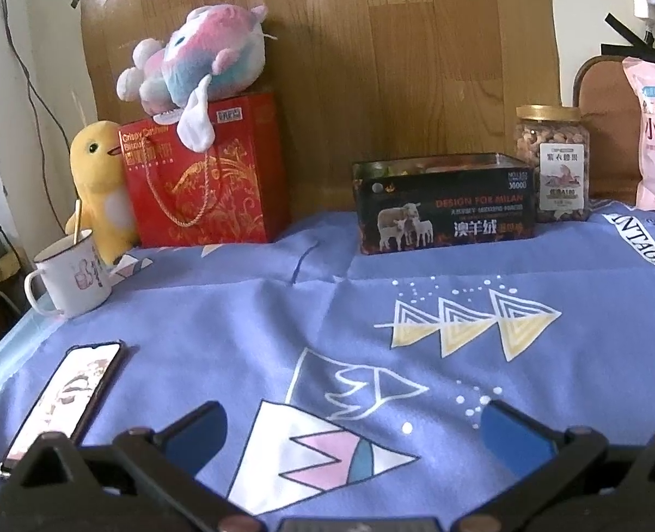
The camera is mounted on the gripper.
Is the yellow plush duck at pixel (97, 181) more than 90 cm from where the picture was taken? No
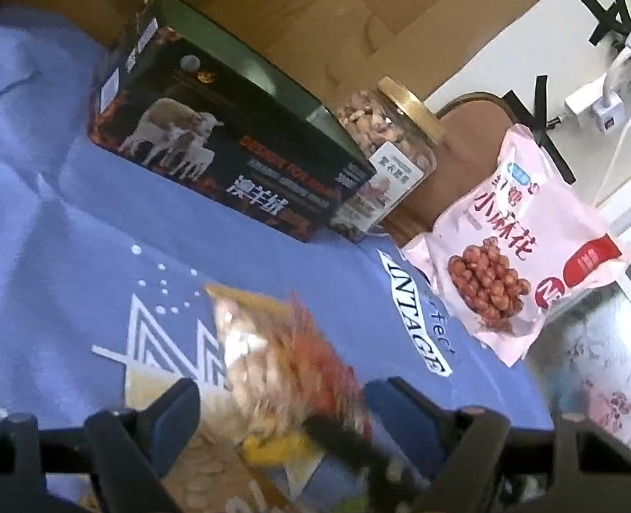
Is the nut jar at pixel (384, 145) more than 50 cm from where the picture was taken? No
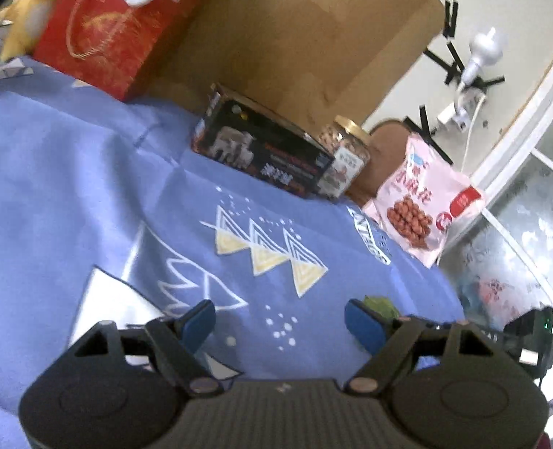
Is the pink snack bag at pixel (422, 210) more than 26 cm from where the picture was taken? Yes
